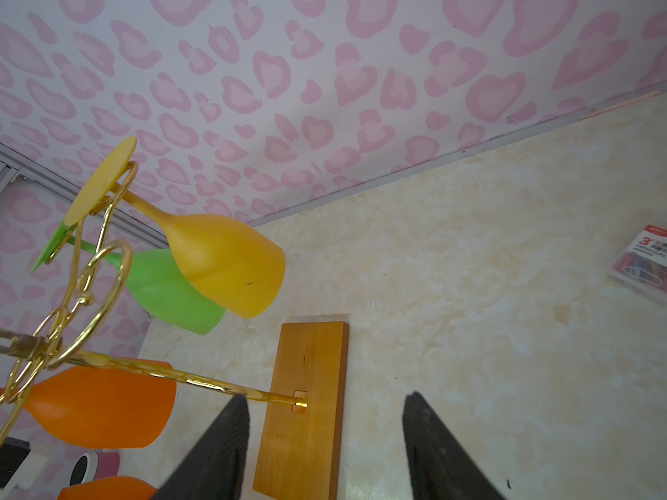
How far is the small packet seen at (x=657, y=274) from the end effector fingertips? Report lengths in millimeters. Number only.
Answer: 354
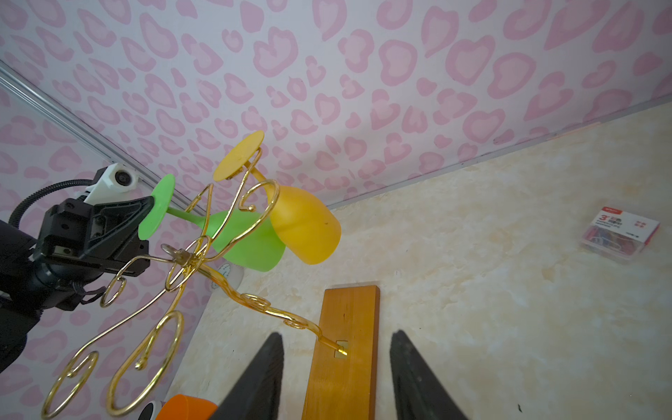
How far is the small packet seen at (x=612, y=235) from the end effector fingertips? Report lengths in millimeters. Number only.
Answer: 412
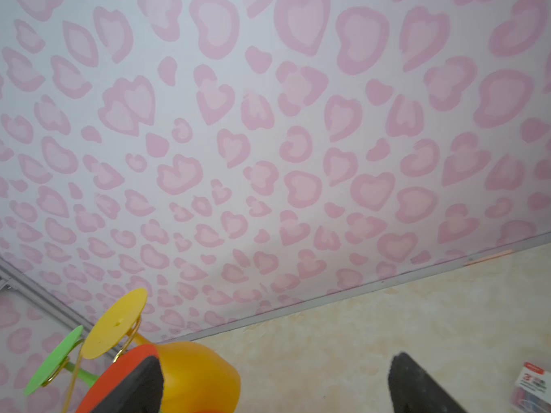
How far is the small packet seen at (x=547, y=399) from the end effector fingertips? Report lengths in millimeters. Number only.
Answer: 396
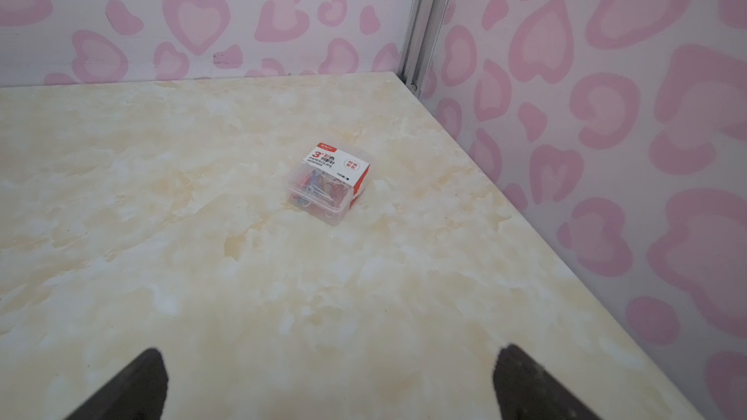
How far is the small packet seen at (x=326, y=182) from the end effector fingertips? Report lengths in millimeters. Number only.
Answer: 175
